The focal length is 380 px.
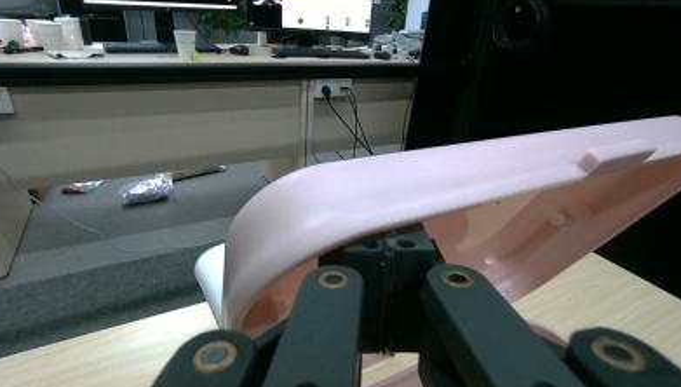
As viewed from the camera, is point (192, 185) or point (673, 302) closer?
point (673, 302)

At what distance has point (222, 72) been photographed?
96.2 cm

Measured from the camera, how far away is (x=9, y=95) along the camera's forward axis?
116.6cm

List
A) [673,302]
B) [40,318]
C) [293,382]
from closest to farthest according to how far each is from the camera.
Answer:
[293,382]
[673,302]
[40,318]

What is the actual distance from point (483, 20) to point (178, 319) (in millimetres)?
1291

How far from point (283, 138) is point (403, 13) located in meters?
1.746

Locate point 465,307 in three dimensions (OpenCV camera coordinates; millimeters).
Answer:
(21, 19, 63)

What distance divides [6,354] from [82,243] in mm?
570

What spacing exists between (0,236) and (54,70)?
95.8 cm

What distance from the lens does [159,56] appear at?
128.1 cm

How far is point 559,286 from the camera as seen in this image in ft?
1.640

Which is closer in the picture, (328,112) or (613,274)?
(613,274)

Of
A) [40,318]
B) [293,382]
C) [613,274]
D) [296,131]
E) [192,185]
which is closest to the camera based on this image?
[293,382]

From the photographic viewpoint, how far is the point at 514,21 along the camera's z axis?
46.26 inches

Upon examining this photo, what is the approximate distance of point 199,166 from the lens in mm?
1541

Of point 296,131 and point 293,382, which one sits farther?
point 296,131

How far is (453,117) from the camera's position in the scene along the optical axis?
56.32 inches

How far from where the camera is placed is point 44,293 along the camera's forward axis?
130.5 centimetres

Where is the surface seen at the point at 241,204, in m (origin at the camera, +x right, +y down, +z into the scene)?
(-0.510, 0.058, 1.944)

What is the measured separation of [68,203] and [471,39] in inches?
77.68

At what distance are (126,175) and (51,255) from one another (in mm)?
463

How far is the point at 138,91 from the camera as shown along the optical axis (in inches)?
51.97

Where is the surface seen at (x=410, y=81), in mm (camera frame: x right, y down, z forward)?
(327, -527, 1769)
